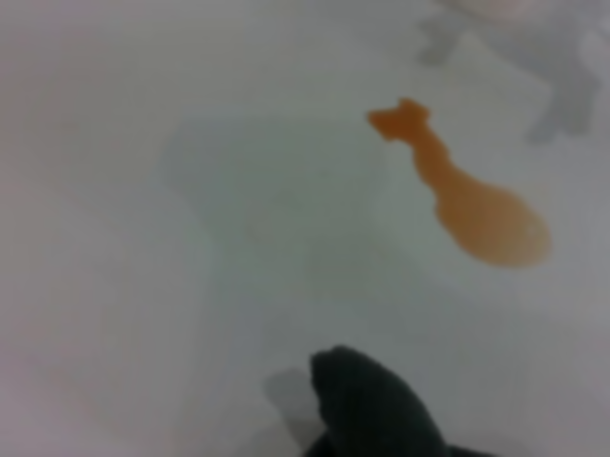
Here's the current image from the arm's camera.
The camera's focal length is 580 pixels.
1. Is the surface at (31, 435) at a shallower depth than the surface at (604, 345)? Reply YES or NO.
YES.
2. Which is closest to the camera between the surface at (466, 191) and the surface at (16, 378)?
surface at (16, 378)
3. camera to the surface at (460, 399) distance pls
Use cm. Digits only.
22.1
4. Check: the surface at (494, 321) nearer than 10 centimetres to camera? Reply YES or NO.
NO.
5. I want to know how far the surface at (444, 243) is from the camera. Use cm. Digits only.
25.8
